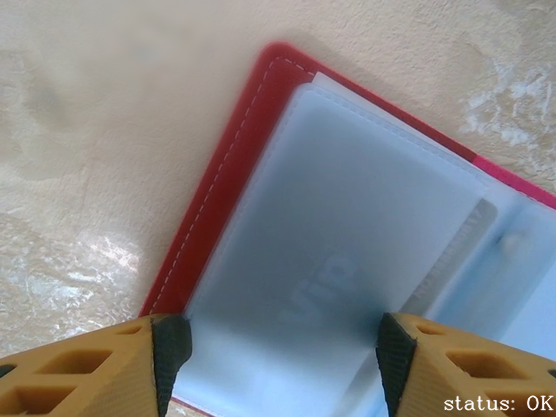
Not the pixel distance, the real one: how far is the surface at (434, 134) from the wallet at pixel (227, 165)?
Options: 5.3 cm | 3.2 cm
5.3 cm
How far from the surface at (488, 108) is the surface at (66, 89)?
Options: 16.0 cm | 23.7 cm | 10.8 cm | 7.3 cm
10.8 cm
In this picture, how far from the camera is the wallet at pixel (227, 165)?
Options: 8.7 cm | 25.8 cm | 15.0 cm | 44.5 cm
8.7 cm
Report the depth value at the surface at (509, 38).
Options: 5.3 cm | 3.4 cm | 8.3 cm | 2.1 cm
8.3 cm
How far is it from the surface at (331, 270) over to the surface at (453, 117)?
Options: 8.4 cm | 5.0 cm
5.0 cm
